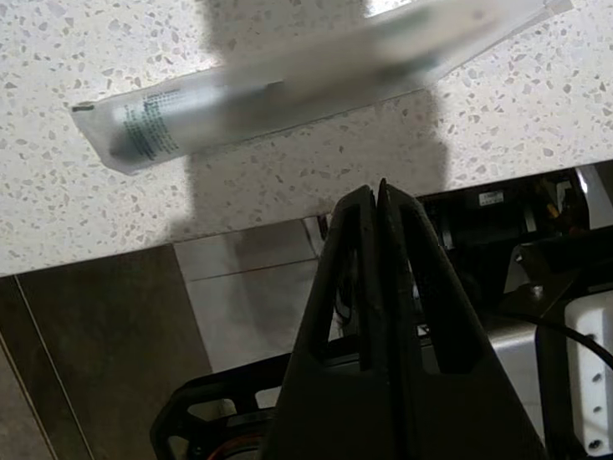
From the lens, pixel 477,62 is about 243 mm away.
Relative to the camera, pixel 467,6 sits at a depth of 232 mm.
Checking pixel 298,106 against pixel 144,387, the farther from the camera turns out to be pixel 144,387.
